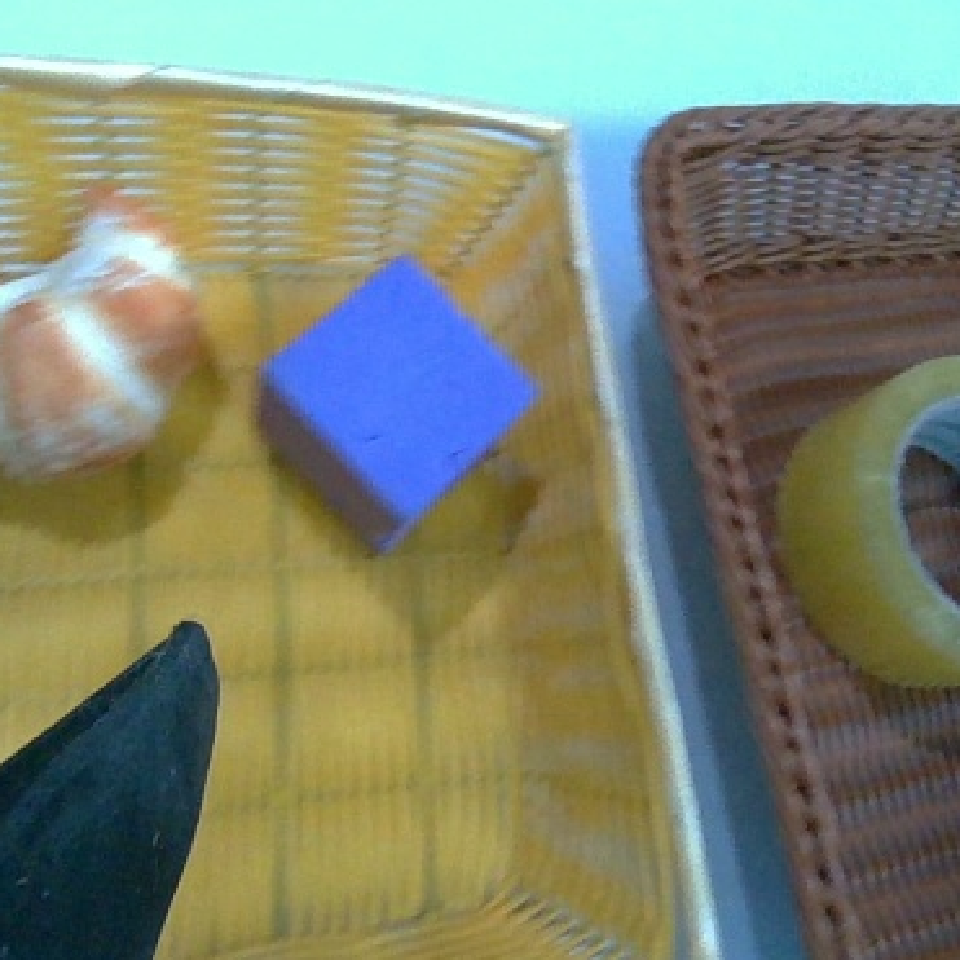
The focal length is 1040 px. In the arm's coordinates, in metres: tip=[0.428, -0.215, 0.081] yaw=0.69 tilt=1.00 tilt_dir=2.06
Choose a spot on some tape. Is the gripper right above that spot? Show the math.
Tape: pixel (865, 596)
Where the gripper would land: (304, 846)
Gap right in the picture ≈ 0.160 m
Gap up in the picture ≈ 0.076 m
Picture right, in the arm's axes = (cos(yaw), sin(yaw)) = (cos(0.69), sin(0.69)) = (0.771, 0.637)
Picture up, in the arm's axes = (-sin(yaw), cos(yaw)) = (-0.637, 0.771)
Move = gap right × picture right + gap up × picture up = 0.160 × (0.771, 0.637) + 0.076 × (-0.637, 0.771) = (0.075, 0.161) m
Goal = tip + move = (0.428, -0.215) + (0.075, 0.161) = (0.503, -0.054) m
Length of the move = √(0.075² + 0.161²) = 0.178 m
Lined up (within 0.02 m)? 0.178 ≥ 0.02, so no
